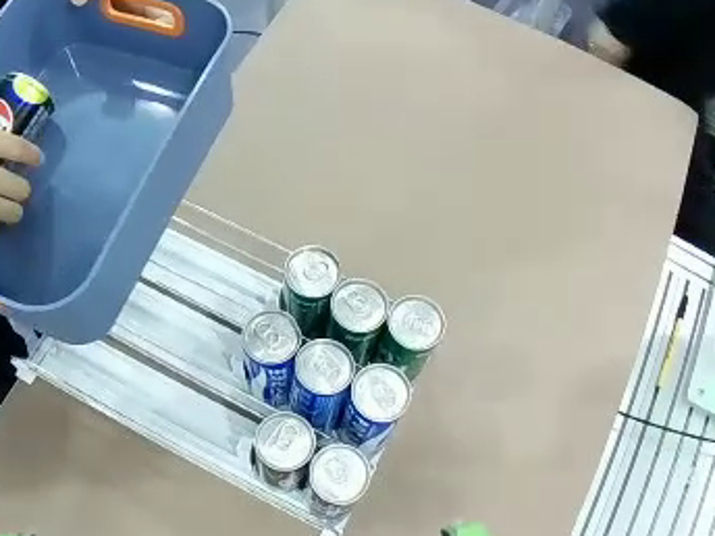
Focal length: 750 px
Compare the spot at (x=670, y=530) with the spot at (x=208, y=476): which one is closer to the camera?

the spot at (x=208, y=476)

Compare the spot at (x=352, y=289) with the dispenser at (x=167, y=329): which one is closer to the camera?

the spot at (x=352, y=289)

Compare the spot at (x=277, y=433) with the spot at (x=701, y=169): which one is closer to the camera?

the spot at (x=277, y=433)

So how far is the spot at (x=352, y=289) from the dispenser at (x=167, y=329)?

23 centimeters

What's the depth to the spot at (x=391, y=395)?

63 centimeters

Give me the depth of the spot at (x=362, y=418).

62 centimeters

distance from the spot at (x=208, y=476) to the spot at (x=277, y=433)?

14 centimeters

